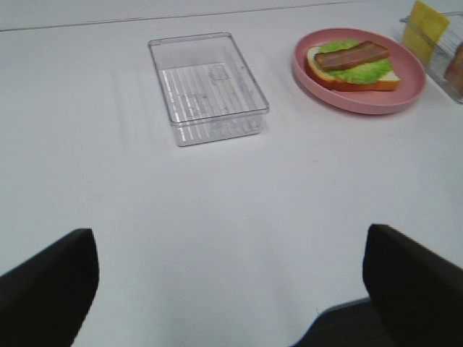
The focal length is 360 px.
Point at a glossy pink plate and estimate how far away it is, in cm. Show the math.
Pixel: (370, 101)
Opposite edges: (295, 55), (423, 87)
Span in the image = sqrt((423 - 295)^2 + (87 - 55)^2) = 132 px
True span: about 20.5 cm
Depth = focal length * true span / span in the image = 360 * 20.5 / 132 = 55.9 cm
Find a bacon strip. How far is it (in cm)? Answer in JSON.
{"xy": [367, 52], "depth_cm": 59.2}
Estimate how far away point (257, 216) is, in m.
0.414
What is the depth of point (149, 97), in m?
0.539
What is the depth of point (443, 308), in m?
0.081
